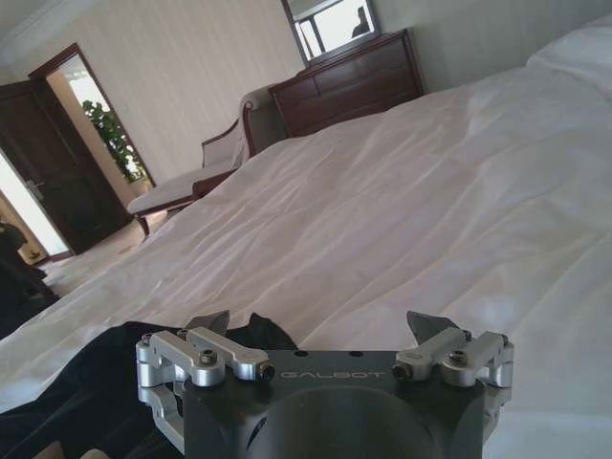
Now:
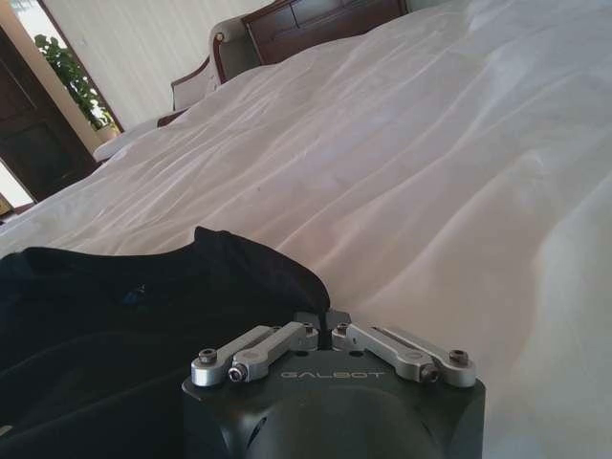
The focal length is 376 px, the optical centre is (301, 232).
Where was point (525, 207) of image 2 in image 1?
[491, 315]
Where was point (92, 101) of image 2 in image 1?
[127, 157]
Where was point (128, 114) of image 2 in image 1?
[160, 169]
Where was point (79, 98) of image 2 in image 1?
[116, 154]
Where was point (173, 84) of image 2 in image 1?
[203, 144]
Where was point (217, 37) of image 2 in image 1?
[246, 106]
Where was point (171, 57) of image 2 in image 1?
[203, 120]
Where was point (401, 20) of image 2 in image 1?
[413, 105]
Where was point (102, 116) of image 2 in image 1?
[136, 170]
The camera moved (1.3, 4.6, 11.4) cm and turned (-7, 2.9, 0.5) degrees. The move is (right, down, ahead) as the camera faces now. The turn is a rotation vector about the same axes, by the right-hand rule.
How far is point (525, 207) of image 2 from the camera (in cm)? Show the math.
In image 1: (491, 315)
Lens distortion: small
Without the rotation = (491, 315) rotated by (7, -2.9, -0.5) degrees = (465, 265)
Disparity in x = 465 - 525 = -60 px
Pixels from centre = 465 - 301 = 164 px
Depth = (focal length * move right - pixels from centre * move ahead) / disparity = (376 * 1.3 - 164 * 11.4) / (-60) = (488.8 - 1869.6) / (-60) = -1380.8 / (-60) = 23.0 cm
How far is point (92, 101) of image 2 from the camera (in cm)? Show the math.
In image 1: (127, 157)
Lens distortion: small
Without the rotation = (127, 157) rotated by (7, -2.9, -0.5) degrees = (96, 107)
Disparity in y = 107 - 101 = 6 px, too small to triangulate
Estimated depth ≈ 500.1 cm
